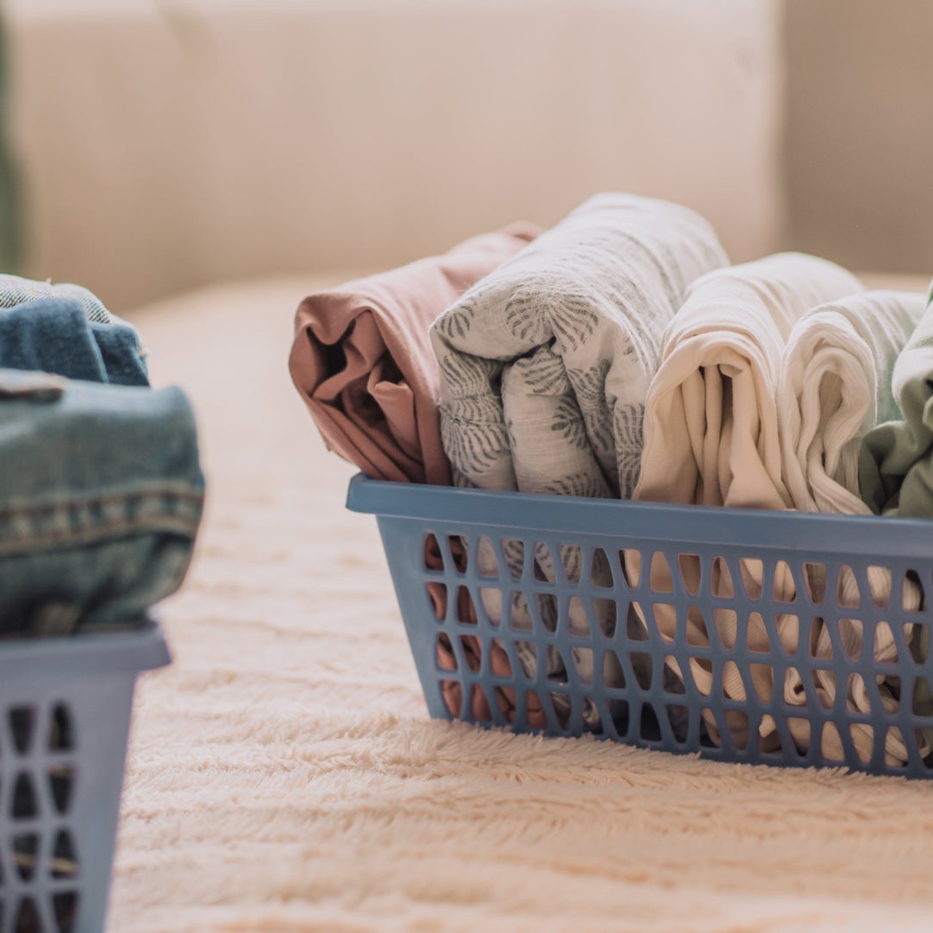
I need the actual distance from the folded white garment at 566,347 to the rolled white fabric at 729,444, not the on-screen one. Tell me briefly.
Close to 0.077 metres.
teleop here, will the rolled pink cloth at 386,359 fit between the pads at 0.03 metres open? Return a boolean.
False
Please work out how wide the folded white garment at 566,347 is. Tell me briefly.
Roughly 0.086 metres.
How far away does the folded white garment at 566,347 sit from the point where this was shot? Tell me briefly.
I'd estimate 0.695 metres.
What depth would a depth sensor at the camera report for the rolled white fabric at 729,444? Tell me briefly.
Close to 0.694 metres.
